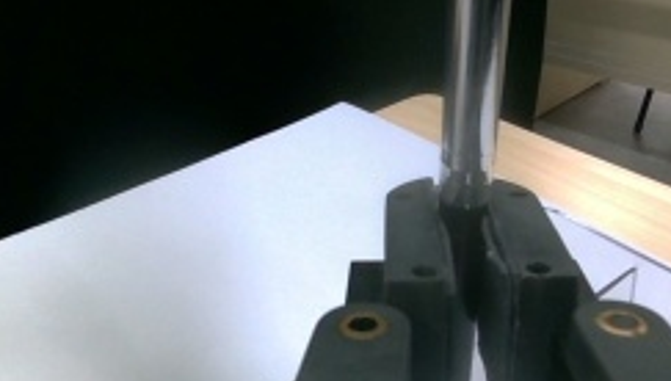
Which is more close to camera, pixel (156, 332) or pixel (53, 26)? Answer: pixel (156, 332)
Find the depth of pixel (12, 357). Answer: ~35.6 cm
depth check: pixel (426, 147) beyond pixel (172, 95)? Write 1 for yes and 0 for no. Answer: 0
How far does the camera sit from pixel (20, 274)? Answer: ~42.6 cm
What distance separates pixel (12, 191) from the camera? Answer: ~74.4 cm
